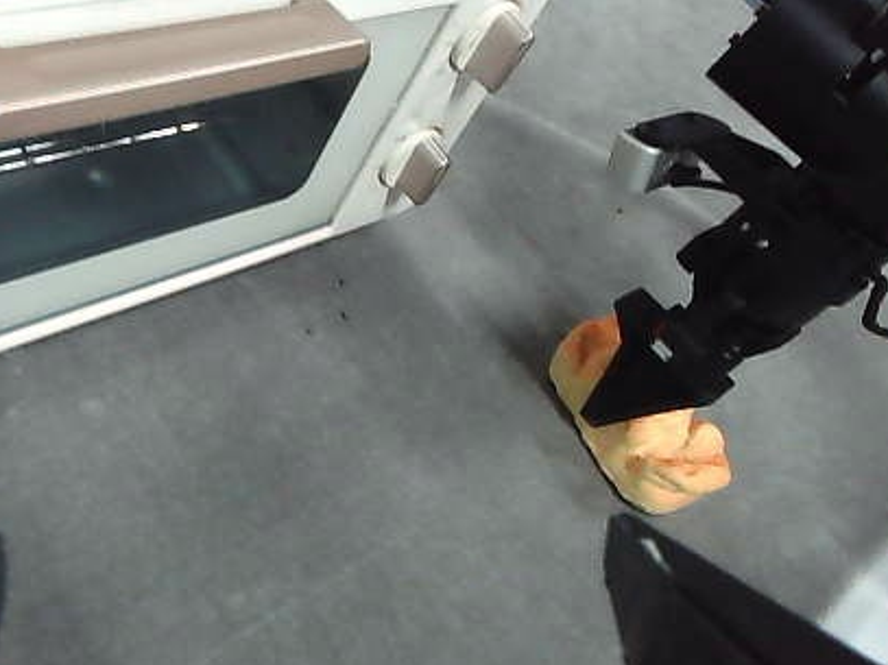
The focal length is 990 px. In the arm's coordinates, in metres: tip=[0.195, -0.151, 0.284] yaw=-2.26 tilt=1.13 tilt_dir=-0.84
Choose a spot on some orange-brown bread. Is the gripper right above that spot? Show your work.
Orange-brown bread: pixel (660, 452)
Going straight down, the gripper lands: below the picture
Gap right in the picture ≈ 0.247 m
Gap up in the picture ≈ 0.214 m
Picture right, in the arm's axes = (cos(yaw), sin(yaw)) = (cos(-2.26), sin(-2.26)) = (-0.636, -0.772)
Picture up, in the arm's axes = (-sin(yaw), cos(yaw)) = (0.772, -0.636)
Move = gap right × picture right + gap up × picture up = 0.247 × (-0.636, -0.772) + 0.214 × (0.772, -0.636) = (0.008, -0.327) m
New position = tip + move = (0.195, -0.151) + (0.008, -0.327) = (0.203, -0.478) m
Distance to move = √(0.008² + (-0.327)²) = 0.327 m
Lined up (within 0.02 m)? 0.327 ≥ 0.02, so no
